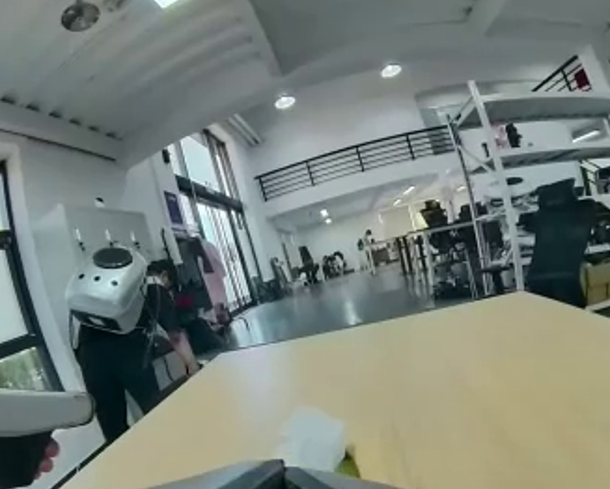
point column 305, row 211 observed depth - 17ft.
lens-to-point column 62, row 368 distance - 5ft.
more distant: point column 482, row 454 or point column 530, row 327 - Point column 530, row 327.
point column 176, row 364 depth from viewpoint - 7ft.
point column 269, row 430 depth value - 1ft.
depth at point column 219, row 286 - 11ft.
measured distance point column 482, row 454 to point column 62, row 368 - 8ft.
